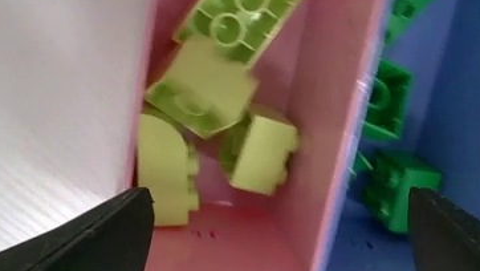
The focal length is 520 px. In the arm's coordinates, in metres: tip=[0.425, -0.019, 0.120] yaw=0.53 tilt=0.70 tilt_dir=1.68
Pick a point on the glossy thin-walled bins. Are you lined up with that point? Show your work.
Glossy thin-walled bins: pixel (253, 269)
Spot straight below the gripper: (224, 137)
Gap right in the picture ≈ 0.002 m
Gap up in the picture ≈ -0.043 m
Picture right, in the arm's axes = (cos(yaw), sin(yaw)) = (cos(0.53), sin(0.53)) = (0.863, 0.506)
Picture up, in the arm's axes = (-sin(yaw), cos(yaw)) = (-0.506, 0.863)
Move = gap right · picture right + gap up · picture up = 0.002 · (0.863, 0.506) + (-0.043) · (-0.506, 0.863) = (0.023, -0.036) m
Target = tip + move = (0.425, -0.019) + (0.023, -0.036) = (0.448, -0.055) m
Distance to move = √(0.023² + (-0.036)²) = 0.043 m
Lined up (within 0.02 m)? 0.043 ≥ 0.02, so no
